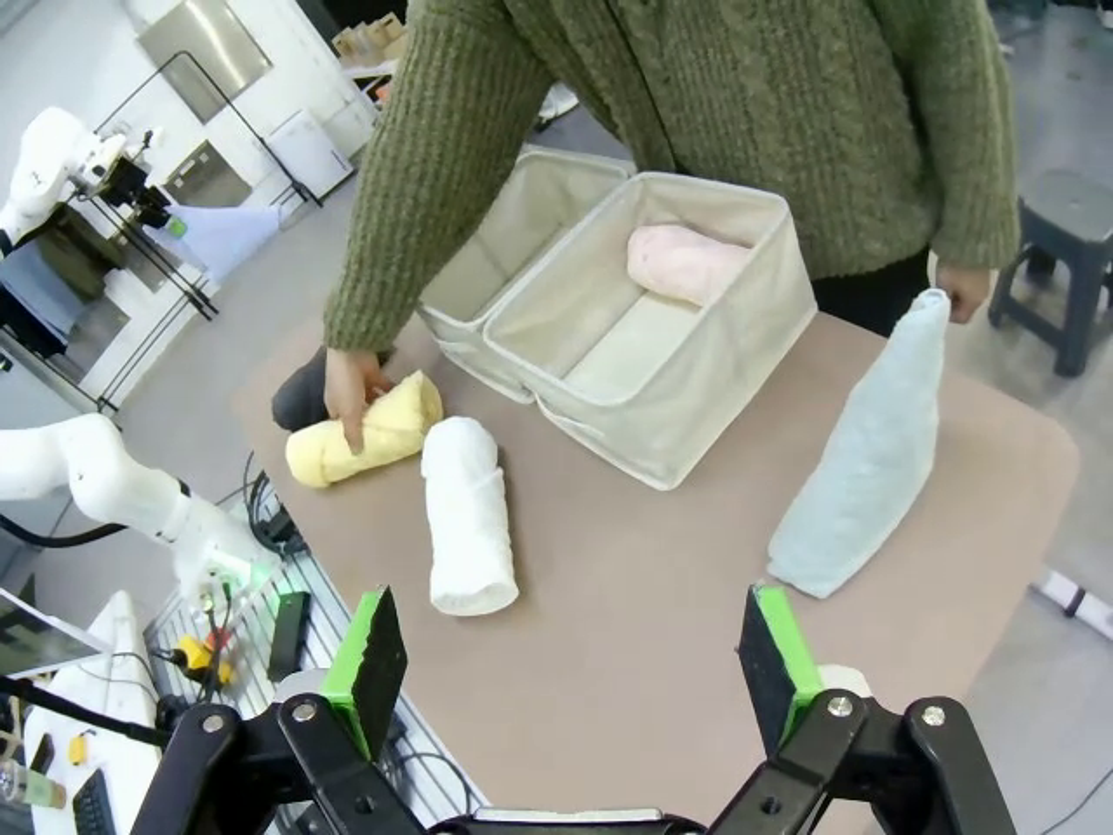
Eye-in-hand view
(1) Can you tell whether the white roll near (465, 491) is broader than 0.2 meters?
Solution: No.
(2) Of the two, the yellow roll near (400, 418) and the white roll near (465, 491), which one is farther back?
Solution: The yellow roll.
